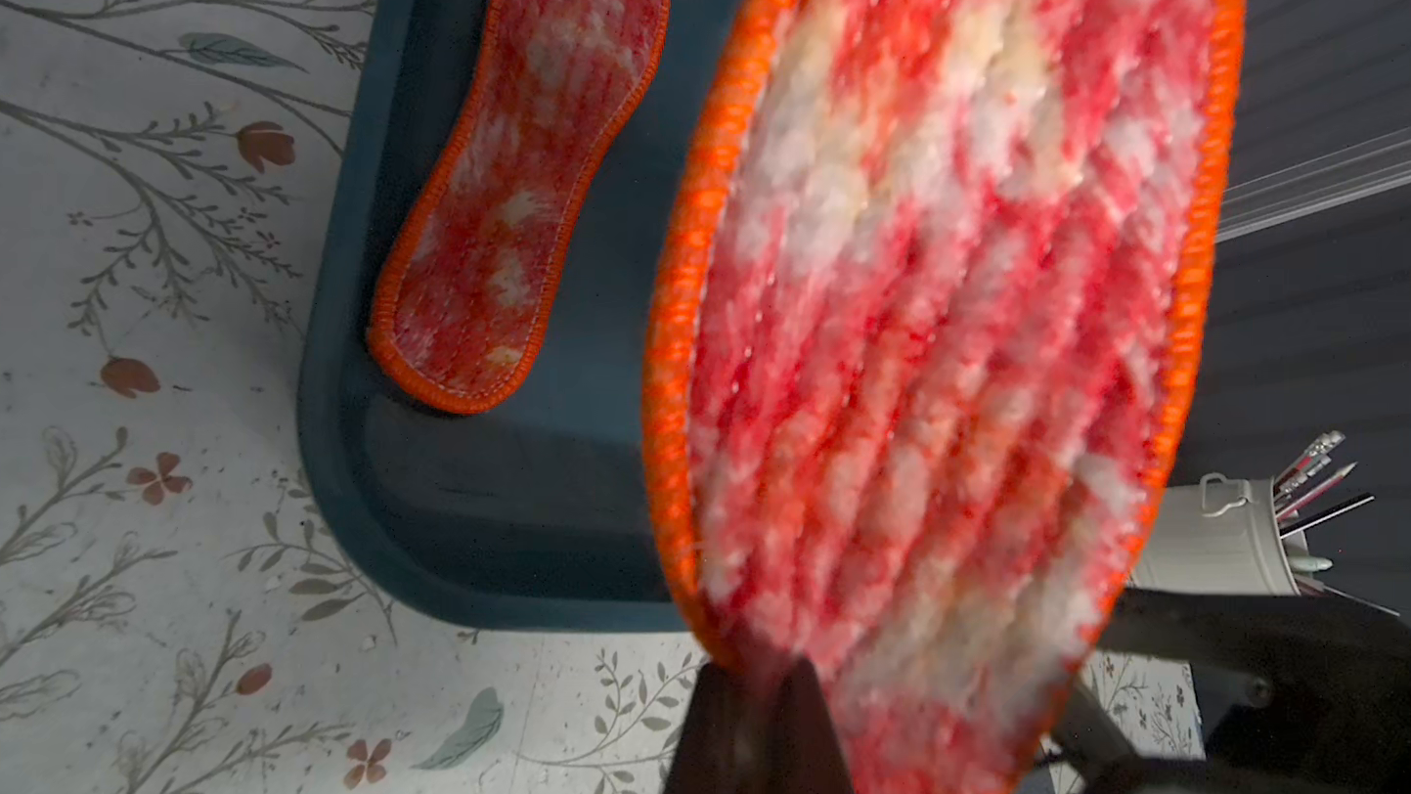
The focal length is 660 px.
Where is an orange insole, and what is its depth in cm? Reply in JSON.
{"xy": [572, 40], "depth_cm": 27.6}
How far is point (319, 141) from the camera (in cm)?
21.5
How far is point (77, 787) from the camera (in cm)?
15.0
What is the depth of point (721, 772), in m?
0.07
